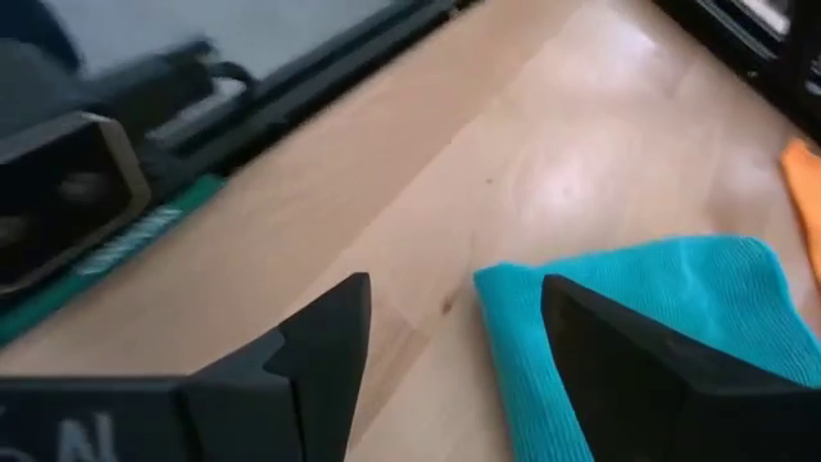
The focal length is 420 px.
[request] Hit the orange towel at [799, 161] from its right side, as seen in the image: would it move toward the picture's middle?
[reply] Yes.
[request] The teal cloth at [702, 282] lands on which side, right or left, if the image is flipped top-to-bottom?
[reply] Right.
